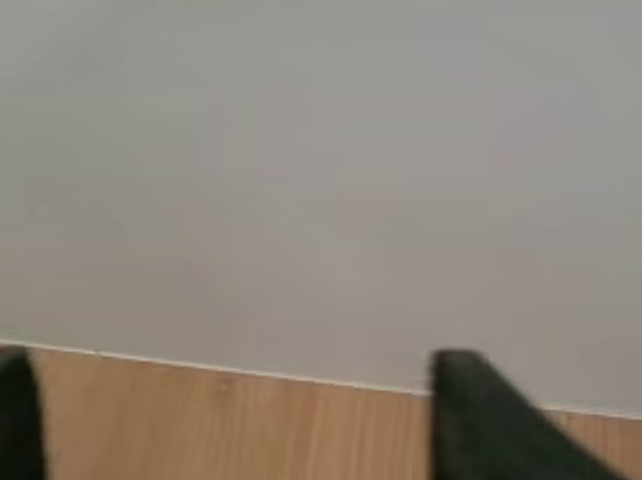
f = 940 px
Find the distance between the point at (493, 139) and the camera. 34.4 cm
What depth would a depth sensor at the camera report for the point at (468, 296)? 41.6 cm
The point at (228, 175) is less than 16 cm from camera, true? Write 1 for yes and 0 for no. 0
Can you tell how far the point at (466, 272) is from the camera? 40.4 cm
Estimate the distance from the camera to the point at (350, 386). 48.7 cm
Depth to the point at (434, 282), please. 41.4 cm
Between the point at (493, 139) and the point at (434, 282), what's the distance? 9.0 cm
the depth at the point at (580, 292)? 39.7 cm
